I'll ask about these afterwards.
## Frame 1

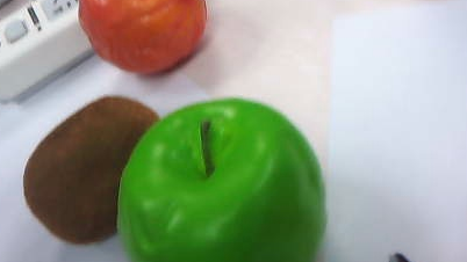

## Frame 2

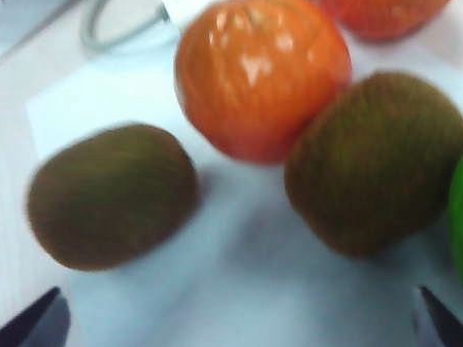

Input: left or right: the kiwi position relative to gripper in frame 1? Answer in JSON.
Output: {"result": "left"}
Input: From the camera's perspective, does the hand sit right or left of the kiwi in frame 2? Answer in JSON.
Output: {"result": "left"}
